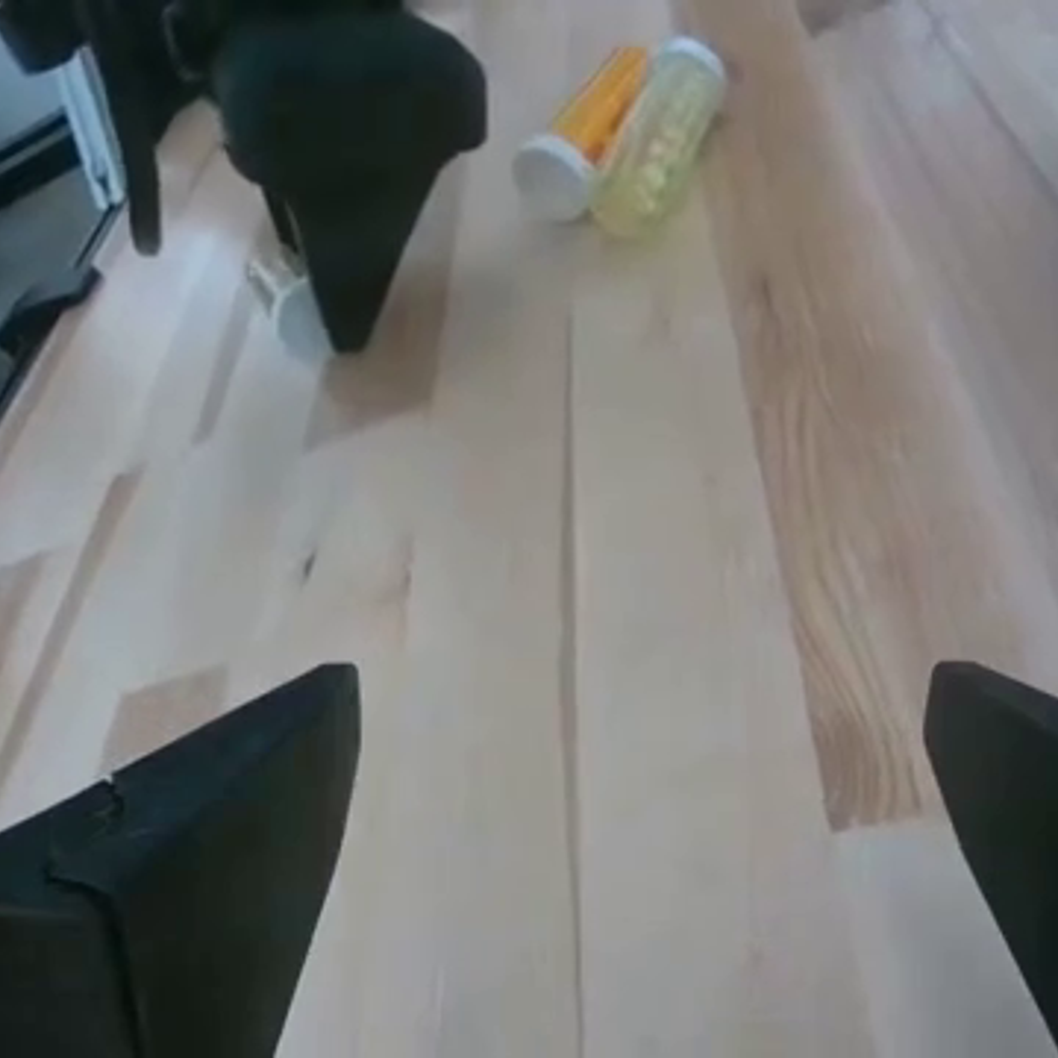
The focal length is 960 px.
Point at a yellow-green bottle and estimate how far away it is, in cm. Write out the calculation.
Location: (665, 127)
Edge pixels: (627, 126), (697, 156)
Apparent span = √((697 − 627)² + (156 − 126)²) = 76 px
Real span ≈ 2.3 cm
Depth = focal length × real span / apparent span = 960 × 2.3 / 76 = 29.1 cm
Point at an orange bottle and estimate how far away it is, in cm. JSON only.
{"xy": [562, 157], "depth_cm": 28.6}
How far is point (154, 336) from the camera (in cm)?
40.0
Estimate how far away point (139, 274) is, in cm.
45.2
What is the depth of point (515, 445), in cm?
24.8
